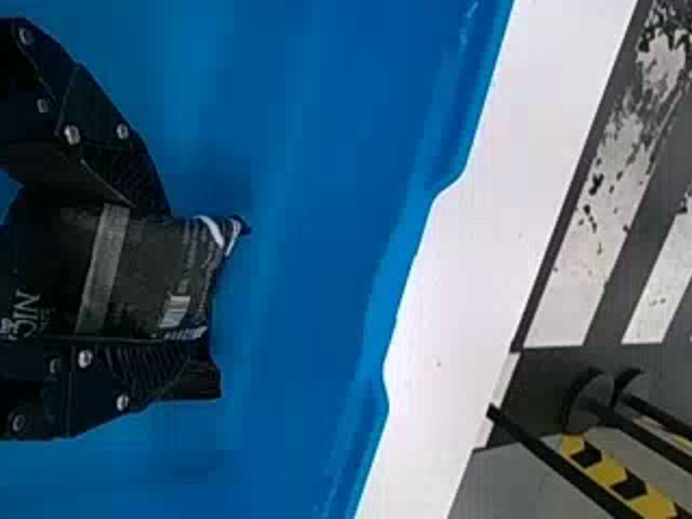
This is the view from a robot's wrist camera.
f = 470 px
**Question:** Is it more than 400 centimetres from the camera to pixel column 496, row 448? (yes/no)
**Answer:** no

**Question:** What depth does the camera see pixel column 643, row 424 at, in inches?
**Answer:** 83.8 inches

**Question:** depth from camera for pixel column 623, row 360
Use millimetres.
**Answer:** 1969 millimetres

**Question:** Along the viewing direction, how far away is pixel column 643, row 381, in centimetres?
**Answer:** 211.0 centimetres

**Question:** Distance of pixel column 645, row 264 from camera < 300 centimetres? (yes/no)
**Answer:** yes

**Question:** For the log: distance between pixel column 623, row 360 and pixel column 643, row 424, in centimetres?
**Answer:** 40.4 centimetres

